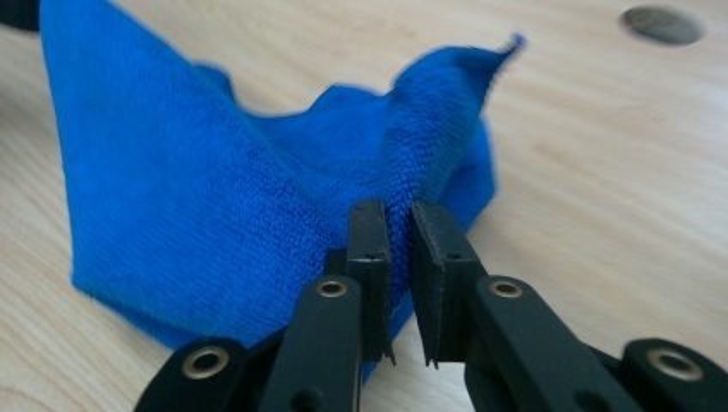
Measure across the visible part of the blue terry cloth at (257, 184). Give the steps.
Physical span ≈ 17.9 cm
Endpoints: (65, 167), (485, 205)
Span in pixels = √((485 − 65)² + (205 − 167)²) = 422 px
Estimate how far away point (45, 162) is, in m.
0.20
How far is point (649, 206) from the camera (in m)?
0.17
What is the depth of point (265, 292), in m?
0.12
